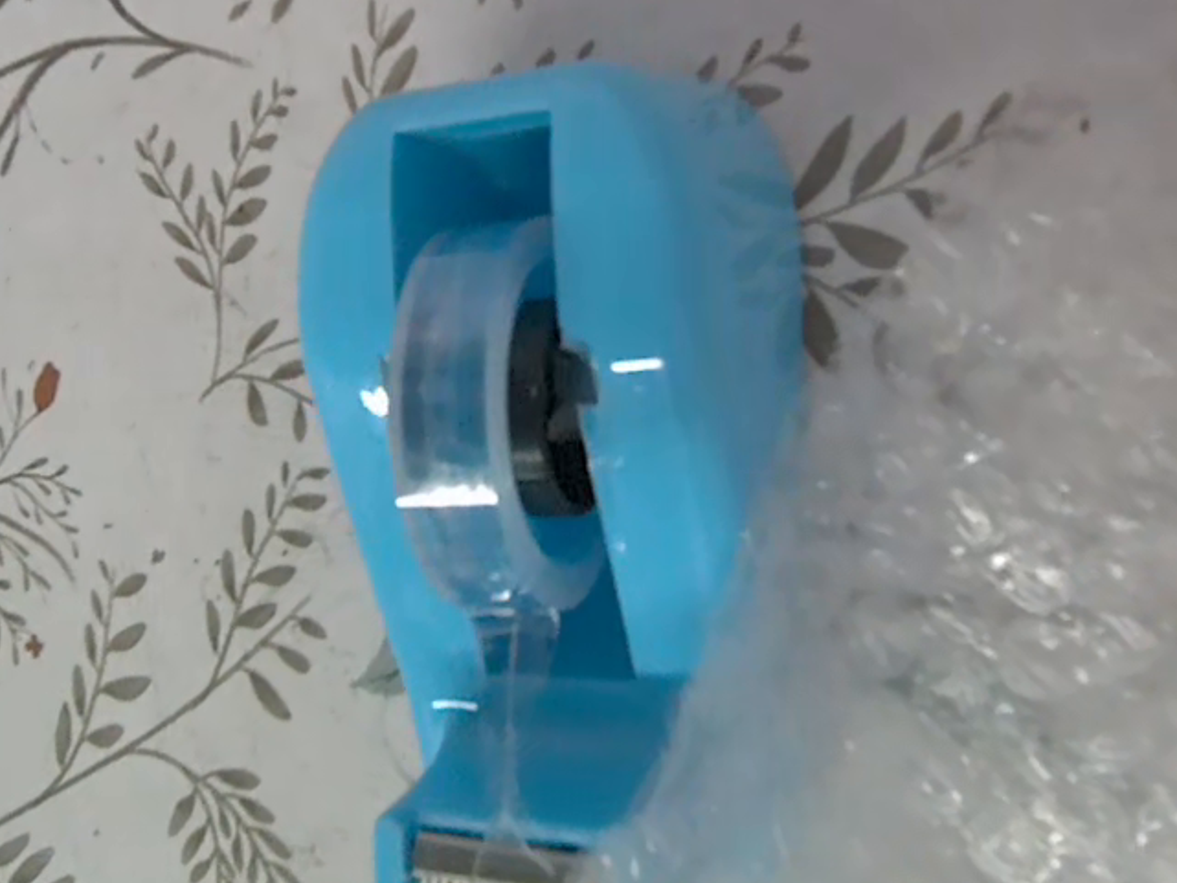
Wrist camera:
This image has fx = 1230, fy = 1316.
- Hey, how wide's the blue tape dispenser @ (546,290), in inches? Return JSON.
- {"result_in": 2.1}
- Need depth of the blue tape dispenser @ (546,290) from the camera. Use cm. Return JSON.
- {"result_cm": 14.3}
